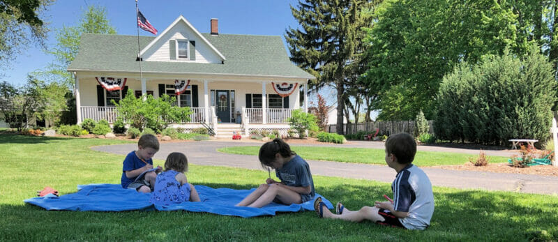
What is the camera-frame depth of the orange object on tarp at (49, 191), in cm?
446.1
